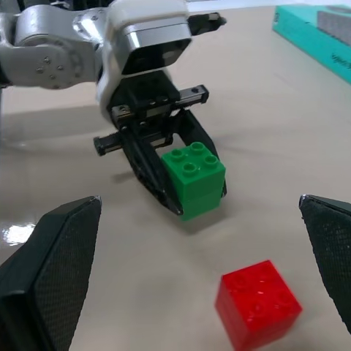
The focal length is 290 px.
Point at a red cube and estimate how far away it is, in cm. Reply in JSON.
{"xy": [259, 303], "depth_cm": 14.4}
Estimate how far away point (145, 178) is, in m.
0.202
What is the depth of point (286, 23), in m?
0.475
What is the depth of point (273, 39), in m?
0.509
